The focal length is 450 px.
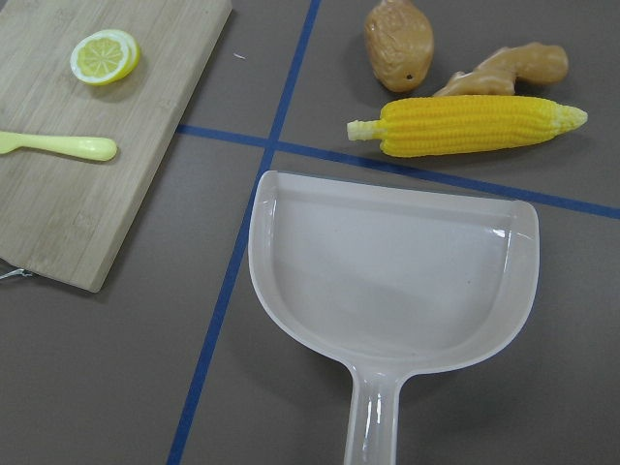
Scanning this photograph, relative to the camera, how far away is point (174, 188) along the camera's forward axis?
0.425 meters

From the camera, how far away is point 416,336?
1.197 feet

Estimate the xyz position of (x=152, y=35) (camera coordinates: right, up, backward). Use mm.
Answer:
(-163, 206, -465)

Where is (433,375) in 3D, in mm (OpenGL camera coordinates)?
(97, -111, -357)

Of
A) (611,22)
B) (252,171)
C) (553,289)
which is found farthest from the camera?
(611,22)

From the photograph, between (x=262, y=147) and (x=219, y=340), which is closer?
(x=219, y=340)

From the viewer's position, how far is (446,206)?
1.304 feet

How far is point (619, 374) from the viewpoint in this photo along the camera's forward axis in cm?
34.9

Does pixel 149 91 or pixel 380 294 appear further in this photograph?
pixel 149 91

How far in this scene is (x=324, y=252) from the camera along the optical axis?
15.49 inches

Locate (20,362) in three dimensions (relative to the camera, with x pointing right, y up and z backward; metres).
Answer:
(-0.244, -0.107, -0.378)

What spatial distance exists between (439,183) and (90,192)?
31.7 cm

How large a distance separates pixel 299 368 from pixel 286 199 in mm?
149

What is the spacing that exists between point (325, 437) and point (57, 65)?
440mm

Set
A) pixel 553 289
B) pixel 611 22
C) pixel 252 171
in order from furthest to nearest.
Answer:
pixel 611 22 → pixel 252 171 → pixel 553 289

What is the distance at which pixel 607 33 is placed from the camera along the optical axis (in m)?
0.455

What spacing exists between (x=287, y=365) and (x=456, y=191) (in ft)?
0.702

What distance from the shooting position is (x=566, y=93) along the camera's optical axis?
434 mm

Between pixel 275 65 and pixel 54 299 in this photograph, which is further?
pixel 275 65

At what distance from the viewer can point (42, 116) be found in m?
0.438

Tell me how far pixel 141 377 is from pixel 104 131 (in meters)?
0.231

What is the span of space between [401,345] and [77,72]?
0.391 metres

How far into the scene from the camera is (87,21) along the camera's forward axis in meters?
0.476
